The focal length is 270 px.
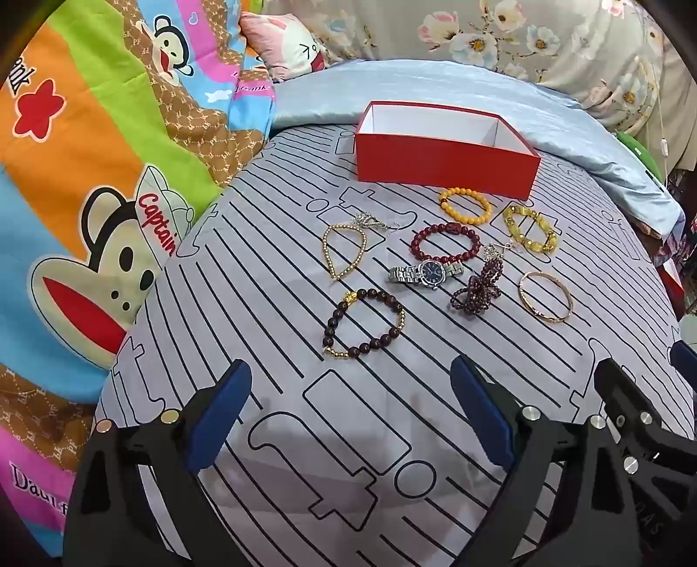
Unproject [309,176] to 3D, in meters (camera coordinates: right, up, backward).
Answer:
(-0.052, 0.144, -0.340)

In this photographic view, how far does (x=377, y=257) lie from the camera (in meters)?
0.242

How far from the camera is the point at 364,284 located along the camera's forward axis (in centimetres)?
22.5

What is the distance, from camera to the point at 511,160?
24.9 centimetres

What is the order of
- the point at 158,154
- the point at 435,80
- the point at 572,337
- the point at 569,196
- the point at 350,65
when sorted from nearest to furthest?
1. the point at 572,337
2. the point at 158,154
3. the point at 569,196
4. the point at 435,80
5. the point at 350,65

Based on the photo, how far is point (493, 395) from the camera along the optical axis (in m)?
0.078

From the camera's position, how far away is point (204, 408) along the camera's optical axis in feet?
0.242

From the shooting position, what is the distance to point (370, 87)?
55.8cm

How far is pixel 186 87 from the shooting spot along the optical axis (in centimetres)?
34.7

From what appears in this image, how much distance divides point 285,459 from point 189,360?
113 millimetres

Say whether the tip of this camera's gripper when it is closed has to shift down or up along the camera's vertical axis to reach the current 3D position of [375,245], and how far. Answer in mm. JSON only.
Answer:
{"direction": "up", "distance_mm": 71}

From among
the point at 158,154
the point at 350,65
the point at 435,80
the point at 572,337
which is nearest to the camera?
the point at 572,337

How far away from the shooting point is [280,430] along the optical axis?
0.154 metres

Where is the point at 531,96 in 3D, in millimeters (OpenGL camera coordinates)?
(726, 743, -678)

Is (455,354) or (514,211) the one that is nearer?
(455,354)

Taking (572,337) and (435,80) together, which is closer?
(572,337)

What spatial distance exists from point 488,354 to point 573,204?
30.6cm

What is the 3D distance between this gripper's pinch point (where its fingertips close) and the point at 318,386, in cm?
6.0

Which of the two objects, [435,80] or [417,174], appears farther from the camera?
[435,80]

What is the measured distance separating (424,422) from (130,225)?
0.326 m

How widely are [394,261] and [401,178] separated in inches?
5.22

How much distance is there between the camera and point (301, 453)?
0.144m

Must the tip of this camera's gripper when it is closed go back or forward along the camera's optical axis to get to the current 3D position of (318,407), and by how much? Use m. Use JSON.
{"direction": "forward", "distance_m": 0.034}

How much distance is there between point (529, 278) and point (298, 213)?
253 millimetres

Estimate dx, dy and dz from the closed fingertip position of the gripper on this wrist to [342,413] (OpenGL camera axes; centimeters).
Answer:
(-0.4, -5.0, -3.0)

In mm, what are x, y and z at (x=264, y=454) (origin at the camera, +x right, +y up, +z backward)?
(-55, -112, -143)

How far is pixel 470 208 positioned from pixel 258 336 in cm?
25.8
